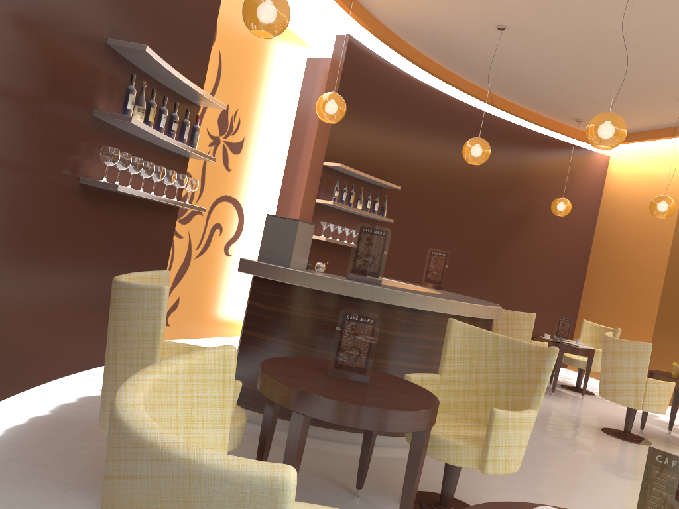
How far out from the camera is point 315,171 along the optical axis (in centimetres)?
694

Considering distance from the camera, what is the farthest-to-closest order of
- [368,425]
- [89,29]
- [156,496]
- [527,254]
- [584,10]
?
[527,254]
[584,10]
[89,29]
[368,425]
[156,496]

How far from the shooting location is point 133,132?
404cm

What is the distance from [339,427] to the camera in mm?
3984

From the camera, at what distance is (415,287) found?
590 centimetres

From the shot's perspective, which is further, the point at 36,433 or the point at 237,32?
the point at 237,32

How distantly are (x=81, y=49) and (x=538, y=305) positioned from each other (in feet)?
26.9

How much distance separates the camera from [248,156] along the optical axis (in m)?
6.86

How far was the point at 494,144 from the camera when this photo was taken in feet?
29.6

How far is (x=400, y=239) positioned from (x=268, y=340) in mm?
4451

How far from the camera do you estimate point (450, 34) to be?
679cm

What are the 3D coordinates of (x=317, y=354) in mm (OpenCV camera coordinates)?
(-150, 678, 3971)

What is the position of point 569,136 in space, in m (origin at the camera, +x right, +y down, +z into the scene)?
(3.73, -1.91, 9.52)

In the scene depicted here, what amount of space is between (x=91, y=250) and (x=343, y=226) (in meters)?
3.88

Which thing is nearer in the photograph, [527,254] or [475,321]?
[475,321]

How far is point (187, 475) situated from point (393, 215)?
7446 mm

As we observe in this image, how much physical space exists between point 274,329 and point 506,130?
6.41 meters

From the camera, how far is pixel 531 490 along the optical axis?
151 inches

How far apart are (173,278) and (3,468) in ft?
11.6

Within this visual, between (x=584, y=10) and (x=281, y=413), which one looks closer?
(x=281, y=413)

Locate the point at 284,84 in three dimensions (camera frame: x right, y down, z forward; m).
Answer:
(-0.68, -2.09, 7.21)

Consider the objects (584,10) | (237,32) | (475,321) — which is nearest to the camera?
(475,321)

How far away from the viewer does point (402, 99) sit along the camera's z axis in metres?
7.84
